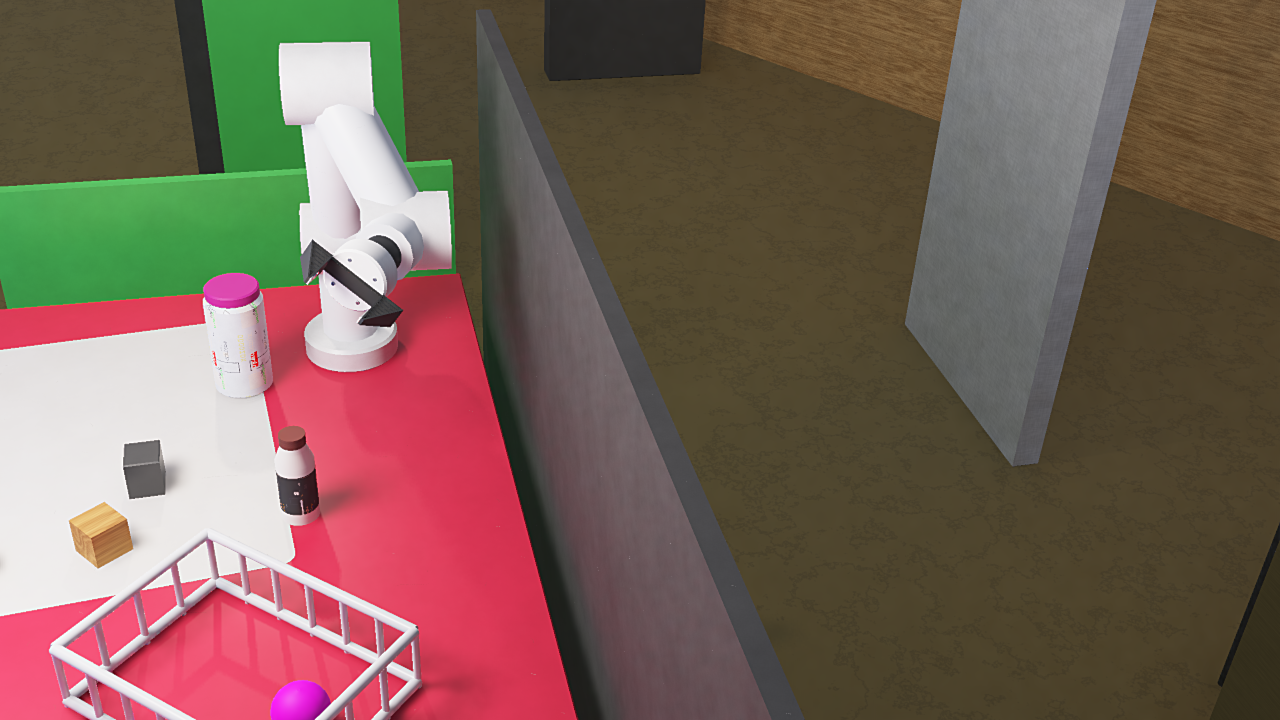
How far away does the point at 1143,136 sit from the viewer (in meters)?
4.29

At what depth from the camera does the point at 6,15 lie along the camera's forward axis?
523.6 centimetres

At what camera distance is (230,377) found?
69.11 inches

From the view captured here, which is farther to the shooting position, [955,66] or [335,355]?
[955,66]

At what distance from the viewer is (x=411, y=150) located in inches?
172.68

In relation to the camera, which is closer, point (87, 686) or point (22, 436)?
point (87, 686)

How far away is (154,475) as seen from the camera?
1591 mm

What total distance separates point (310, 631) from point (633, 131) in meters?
3.35

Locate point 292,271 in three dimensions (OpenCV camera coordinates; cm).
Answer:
(-55.3, -14.1, 217.8)

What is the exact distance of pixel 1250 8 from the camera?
392.6cm

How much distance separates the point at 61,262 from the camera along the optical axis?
2.08 meters

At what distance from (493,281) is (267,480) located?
477 millimetres

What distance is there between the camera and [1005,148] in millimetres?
3006

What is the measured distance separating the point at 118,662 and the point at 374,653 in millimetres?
254

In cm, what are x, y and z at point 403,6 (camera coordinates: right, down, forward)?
(-95.4, -142.6, 552.2)

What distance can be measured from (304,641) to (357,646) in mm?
63
